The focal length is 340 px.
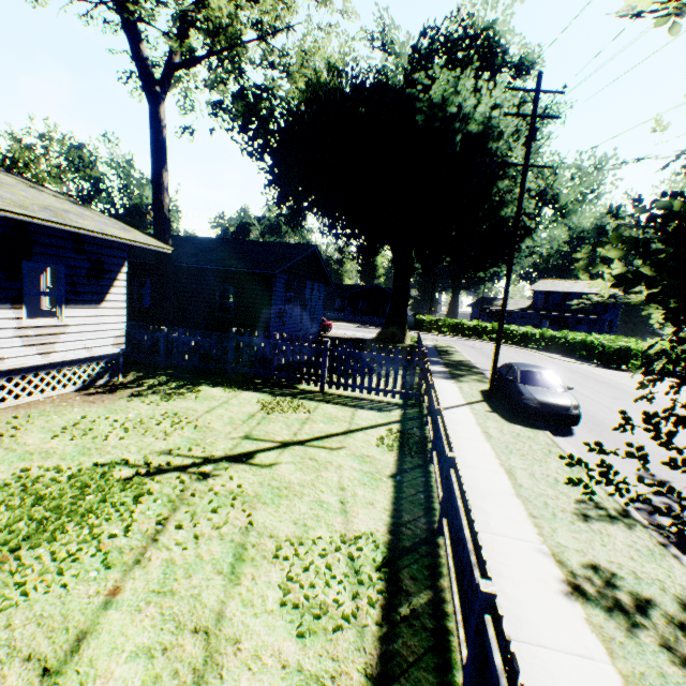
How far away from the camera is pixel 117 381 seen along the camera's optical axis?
1131 centimetres

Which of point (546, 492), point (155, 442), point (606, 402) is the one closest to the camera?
point (546, 492)

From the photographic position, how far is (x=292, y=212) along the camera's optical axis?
98.0 ft

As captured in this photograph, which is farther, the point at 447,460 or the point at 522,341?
the point at 522,341

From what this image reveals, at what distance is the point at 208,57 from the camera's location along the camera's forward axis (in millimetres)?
15266

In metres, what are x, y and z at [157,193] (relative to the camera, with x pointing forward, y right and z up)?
(14.80, -8.03, 6.45)

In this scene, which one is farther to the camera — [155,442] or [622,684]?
[155,442]

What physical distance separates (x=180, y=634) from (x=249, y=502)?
2.25 m

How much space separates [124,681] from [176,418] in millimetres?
6412

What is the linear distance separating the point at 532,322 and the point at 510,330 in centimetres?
1600

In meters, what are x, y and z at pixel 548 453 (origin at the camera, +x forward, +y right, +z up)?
(8.65, 5.18, -2.80)

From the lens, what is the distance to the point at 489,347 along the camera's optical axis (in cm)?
3550

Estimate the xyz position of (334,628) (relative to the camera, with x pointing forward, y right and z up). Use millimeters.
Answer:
(3576, -84, -2978)

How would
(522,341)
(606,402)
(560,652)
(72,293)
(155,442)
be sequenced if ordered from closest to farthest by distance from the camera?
(560,652), (155,442), (72,293), (606,402), (522,341)

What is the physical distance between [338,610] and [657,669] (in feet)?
10.6

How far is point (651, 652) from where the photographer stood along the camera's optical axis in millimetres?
3590

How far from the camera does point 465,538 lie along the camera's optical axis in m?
3.59

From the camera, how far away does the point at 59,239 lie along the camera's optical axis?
906cm

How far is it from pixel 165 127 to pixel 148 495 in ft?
51.0

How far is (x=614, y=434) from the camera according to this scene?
11.1 meters

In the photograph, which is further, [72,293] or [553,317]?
[553,317]

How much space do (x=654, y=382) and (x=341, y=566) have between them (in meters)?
4.03

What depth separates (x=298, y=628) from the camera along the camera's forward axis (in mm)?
3578
